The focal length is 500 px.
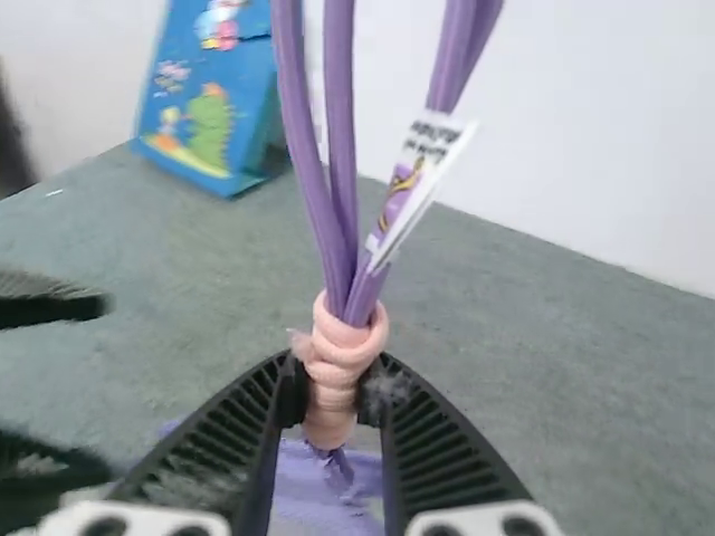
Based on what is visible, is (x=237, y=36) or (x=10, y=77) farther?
(x=10, y=77)

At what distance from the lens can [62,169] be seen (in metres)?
1.106

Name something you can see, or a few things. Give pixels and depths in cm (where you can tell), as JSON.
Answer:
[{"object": "pink bead", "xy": [341, 347], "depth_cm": 10.3}, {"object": "cord", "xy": [325, 201]}]

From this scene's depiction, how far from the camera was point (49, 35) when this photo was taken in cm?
84.5

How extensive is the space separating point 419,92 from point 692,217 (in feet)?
1.021

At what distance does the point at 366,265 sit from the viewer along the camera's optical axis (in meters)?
0.096

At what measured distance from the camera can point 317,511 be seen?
34.2 cm

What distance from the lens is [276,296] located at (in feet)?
1.722

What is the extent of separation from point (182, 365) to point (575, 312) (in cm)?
38.5

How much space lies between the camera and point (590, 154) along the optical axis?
1.693ft

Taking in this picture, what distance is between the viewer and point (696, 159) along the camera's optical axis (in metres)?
0.467

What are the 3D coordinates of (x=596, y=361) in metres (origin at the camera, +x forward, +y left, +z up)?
(0.465, -0.209, -0.085)

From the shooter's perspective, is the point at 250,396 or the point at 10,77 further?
the point at 10,77

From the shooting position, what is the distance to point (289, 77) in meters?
0.095

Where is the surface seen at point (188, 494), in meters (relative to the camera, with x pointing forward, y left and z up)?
(0.074, 0.027, -0.033)

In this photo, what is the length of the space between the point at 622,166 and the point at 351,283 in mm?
491

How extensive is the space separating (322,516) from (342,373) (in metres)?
0.279

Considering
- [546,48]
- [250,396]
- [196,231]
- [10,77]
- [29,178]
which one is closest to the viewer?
[250,396]
